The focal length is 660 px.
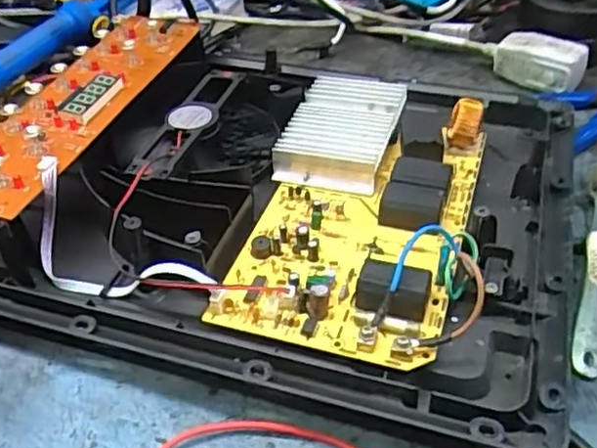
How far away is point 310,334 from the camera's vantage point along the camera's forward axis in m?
0.34

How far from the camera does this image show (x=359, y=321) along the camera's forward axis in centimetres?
34.6

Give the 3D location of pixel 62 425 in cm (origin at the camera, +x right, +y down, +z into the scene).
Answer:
(-12.0, 10.2, 33.8)

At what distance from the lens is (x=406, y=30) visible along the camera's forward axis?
63.4 cm

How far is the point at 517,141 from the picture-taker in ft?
1.65

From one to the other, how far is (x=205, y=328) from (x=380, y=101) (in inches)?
8.58

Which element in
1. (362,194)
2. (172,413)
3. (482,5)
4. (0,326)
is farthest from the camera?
(482,5)

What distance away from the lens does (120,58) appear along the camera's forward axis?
19.79 inches

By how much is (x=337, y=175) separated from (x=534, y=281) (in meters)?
0.14

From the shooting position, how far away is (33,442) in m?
0.33

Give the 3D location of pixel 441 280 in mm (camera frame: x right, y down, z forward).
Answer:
(77, 30, 365)

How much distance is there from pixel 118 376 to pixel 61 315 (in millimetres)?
47

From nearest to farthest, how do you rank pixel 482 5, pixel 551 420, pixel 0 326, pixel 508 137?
1. pixel 551 420
2. pixel 0 326
3. pixel 508 137
4. pixel 482 5

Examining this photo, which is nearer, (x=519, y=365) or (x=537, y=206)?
(x=519, y=365)

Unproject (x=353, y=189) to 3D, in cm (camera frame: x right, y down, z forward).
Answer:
(3.6, -2.3, 43.8)

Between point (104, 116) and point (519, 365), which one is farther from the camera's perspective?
point (104, 116)

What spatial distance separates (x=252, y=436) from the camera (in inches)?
13.00

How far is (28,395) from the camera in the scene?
0.35m

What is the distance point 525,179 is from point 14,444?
1.089ft

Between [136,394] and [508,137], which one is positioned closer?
[136,394]

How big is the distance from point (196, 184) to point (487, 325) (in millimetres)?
191

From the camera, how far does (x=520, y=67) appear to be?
1.825 feet

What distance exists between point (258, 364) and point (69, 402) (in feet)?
0.34
